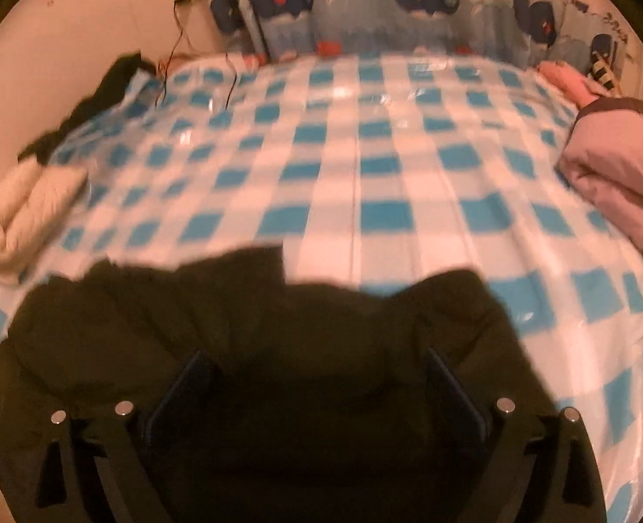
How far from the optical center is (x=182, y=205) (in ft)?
1.22

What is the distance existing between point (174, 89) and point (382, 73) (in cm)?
53.1

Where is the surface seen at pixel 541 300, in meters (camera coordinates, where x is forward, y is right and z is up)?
(0.172, 0.188, -0.030)

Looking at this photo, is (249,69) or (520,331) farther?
(249,69)

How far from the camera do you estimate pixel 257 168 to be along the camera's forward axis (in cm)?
39.9

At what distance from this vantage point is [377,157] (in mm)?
362

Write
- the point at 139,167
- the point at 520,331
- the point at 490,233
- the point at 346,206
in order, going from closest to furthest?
the point at 520,331 → the point at 490,233 → the point at 346,206 → the point at 139,167

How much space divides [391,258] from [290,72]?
617 millimetres

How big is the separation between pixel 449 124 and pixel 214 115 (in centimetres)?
53.3

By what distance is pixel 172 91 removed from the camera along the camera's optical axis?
0.53 m

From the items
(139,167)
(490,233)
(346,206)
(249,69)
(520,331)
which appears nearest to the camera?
(520,331)

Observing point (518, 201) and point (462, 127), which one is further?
point (462, 127)

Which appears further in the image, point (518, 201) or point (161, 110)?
point (161, 110)

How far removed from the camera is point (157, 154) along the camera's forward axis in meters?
0.49

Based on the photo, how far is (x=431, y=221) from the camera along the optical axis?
26.0cm

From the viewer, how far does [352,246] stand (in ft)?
0.85

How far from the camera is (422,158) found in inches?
13.34

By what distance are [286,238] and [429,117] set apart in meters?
0.35

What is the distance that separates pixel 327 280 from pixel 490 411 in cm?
18.4

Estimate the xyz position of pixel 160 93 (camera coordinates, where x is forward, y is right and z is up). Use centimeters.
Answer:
(54.4, -44.0, 47.6)

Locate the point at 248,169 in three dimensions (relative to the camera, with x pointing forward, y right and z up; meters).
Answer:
(0.400, -0.114, 0.146)

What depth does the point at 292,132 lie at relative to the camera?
464 millimetres

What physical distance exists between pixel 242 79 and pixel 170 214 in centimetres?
53.8
